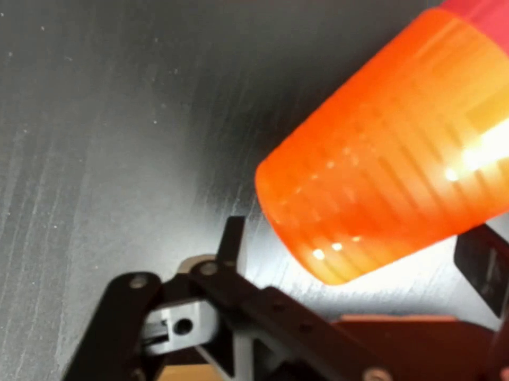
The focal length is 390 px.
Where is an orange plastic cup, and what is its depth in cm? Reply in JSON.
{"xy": [426, 150], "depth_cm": 11.0}
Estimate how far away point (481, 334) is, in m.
0.091
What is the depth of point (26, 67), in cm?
16.6
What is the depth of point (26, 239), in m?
0.180
